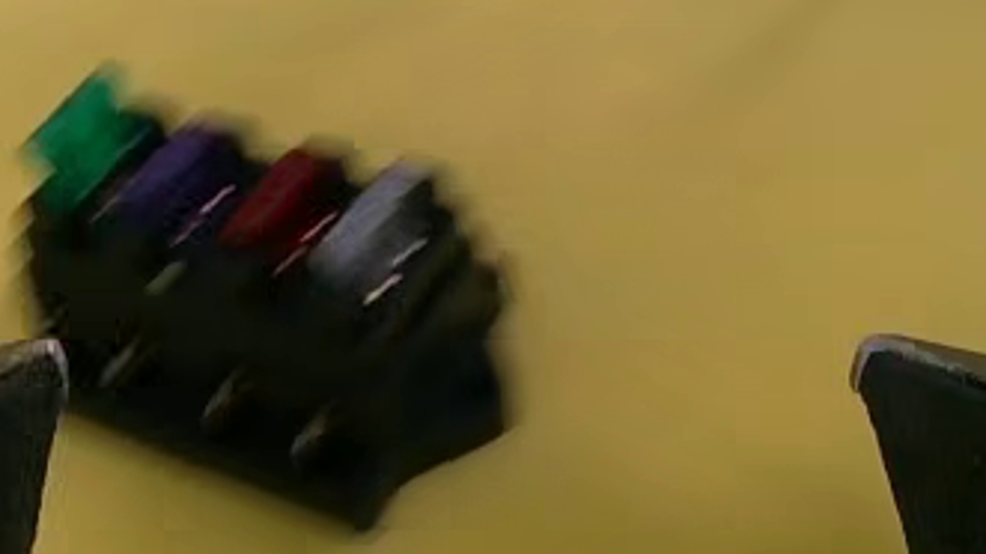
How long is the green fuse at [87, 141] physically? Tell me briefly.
1.7 centimeters end to end.

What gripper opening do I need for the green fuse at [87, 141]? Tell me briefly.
Maybe 1.2 centimeters.

